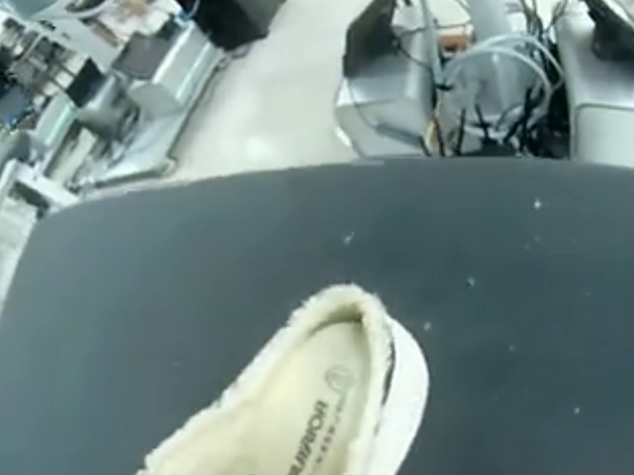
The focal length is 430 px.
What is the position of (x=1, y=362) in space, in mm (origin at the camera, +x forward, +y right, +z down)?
(462, -441, 150)

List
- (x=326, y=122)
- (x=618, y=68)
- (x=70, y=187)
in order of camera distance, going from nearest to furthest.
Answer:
(x=618, y=68), (x=326, y=122), (x=70, y=187)

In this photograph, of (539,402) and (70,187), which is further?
(70,187)

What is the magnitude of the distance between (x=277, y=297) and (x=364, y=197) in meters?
0.091

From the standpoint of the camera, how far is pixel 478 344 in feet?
0.705

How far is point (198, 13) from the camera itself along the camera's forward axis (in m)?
1.883

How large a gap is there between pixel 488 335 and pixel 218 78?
2068mm

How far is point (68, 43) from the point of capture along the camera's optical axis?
169.9 centimetres

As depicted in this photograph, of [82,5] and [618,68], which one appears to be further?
[82,5]

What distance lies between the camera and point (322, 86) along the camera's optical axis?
5.255ft

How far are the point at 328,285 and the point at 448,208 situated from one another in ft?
0.301

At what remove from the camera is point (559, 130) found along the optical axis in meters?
0.920

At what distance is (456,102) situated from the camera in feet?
3.066

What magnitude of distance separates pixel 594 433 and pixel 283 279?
217mm

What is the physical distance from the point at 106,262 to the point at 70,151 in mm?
2691

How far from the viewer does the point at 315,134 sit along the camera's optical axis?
147.3cm

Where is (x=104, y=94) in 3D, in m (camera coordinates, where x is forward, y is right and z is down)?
(1.953, -1.062, -0.793)

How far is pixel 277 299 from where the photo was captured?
290 mm

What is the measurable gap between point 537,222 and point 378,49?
0.936 m

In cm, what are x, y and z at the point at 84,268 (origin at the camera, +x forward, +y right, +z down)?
(43.8, -26.3, 2.6)

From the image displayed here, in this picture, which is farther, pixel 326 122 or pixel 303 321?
pixel 326 122

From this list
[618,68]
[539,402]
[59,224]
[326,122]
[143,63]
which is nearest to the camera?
[539,402]

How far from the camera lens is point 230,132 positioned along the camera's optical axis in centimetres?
171.8
